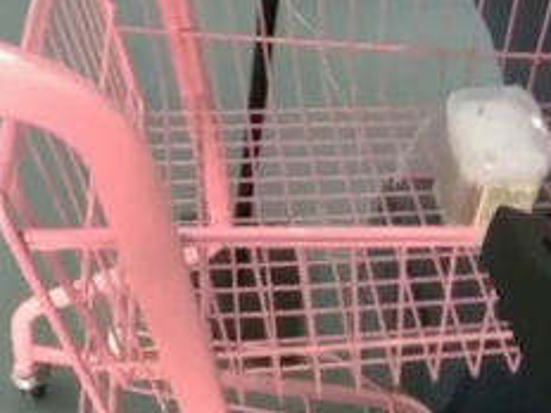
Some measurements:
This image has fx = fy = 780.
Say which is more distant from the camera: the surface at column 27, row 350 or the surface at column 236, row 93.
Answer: When the surface at column 27, row 350 and the surface at column 236, row 93 are compared by camera distance, the farther is the surface at column 236, row 93.
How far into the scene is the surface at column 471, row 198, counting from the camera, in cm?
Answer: Measured from the camera, the surface at column 471, row 198 is 58.2 cm away.
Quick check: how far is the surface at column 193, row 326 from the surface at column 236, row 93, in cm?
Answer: The surface at column 193, row 326 and the surface at column 236, row 93 sit about 140.2 cm from each other.
